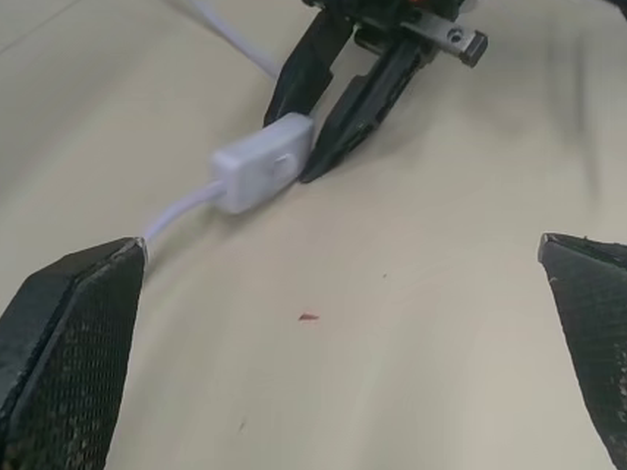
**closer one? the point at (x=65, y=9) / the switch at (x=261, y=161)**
switch at (x=261, y=161)

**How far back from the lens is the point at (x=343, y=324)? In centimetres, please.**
22.3

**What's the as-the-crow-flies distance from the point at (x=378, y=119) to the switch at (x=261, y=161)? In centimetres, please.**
6.3

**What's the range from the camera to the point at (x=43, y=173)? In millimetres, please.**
260

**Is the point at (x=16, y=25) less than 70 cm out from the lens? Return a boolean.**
true

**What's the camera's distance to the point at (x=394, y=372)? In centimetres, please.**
21.3

